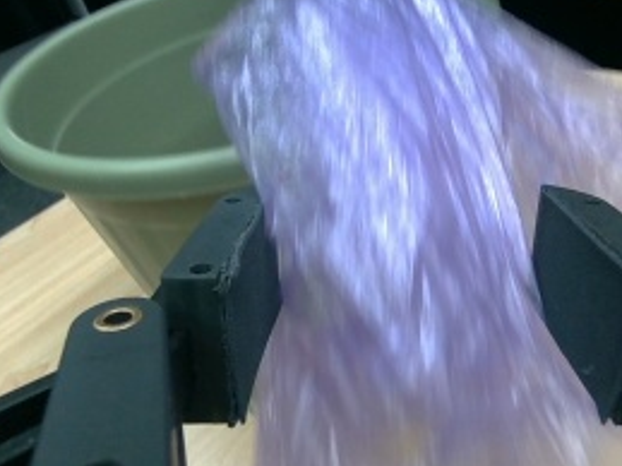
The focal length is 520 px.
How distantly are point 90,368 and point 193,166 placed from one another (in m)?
0.098

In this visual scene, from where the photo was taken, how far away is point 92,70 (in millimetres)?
283

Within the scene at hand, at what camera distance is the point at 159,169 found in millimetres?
158

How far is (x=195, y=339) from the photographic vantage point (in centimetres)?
7.8

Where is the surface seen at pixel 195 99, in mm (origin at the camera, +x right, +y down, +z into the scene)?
(-71, -83, 331)

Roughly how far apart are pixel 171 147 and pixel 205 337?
26.8 centimetres

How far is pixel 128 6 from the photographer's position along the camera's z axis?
29.7 cm

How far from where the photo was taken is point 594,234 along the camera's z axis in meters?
0.082

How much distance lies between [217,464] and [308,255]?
23.8 cm

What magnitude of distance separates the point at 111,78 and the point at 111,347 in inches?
10.25

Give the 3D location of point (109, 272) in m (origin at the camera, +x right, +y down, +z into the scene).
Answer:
(-0.162, 0.032, 0.442)

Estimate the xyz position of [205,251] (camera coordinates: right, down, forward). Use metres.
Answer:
(-0.016, 0.003, 0.085)

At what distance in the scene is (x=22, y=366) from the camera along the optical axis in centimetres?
38.4

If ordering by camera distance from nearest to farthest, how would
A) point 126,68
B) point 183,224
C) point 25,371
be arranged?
point 183,224
point 126,68
point 25,371

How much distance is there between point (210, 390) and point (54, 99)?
0.223 metres

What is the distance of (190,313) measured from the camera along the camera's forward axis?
7.7 centimetres

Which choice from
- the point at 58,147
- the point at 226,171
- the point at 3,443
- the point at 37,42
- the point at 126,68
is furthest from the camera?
the point at 37,42

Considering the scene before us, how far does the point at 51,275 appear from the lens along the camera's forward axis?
455 millimetres

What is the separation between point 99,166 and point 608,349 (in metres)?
0.146

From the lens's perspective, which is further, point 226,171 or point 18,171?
point 18,171

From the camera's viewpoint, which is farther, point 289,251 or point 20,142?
point 20,142

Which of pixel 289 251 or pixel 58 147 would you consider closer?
pixel 289 251

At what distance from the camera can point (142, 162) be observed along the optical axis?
161 mm
